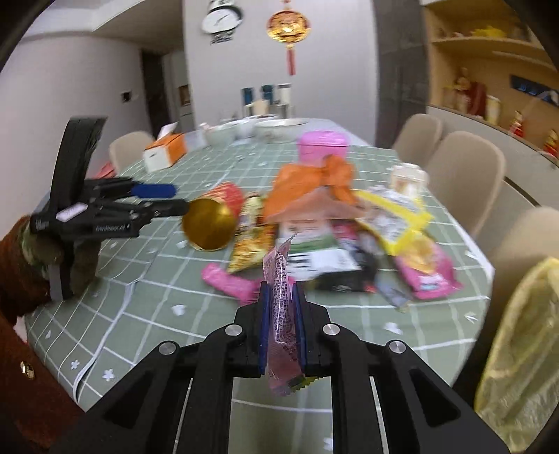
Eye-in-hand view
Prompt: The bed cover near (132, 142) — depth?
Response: The camera can't see the bed cover from here.

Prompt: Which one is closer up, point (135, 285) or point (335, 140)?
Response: Point (135, 285)

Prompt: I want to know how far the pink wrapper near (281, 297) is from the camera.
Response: Approximately 0.111 metres

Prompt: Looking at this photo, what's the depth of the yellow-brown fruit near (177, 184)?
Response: I can't answer that: there isn't a yellow-brown fruit in the photo.

